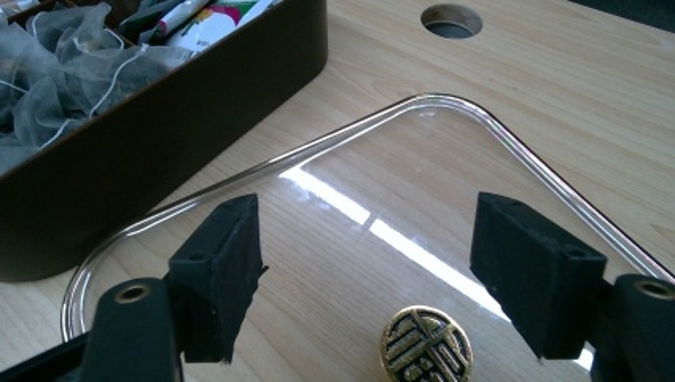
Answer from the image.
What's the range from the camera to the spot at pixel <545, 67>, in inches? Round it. Estimated at 10 in.
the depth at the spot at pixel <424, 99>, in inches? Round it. That's 9 in.
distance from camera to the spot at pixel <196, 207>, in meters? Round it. It's about 0.19 m away.
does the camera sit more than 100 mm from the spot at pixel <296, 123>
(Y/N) Y
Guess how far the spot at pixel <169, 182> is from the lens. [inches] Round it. About 7 in from the camera.
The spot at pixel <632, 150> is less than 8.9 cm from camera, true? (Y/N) N
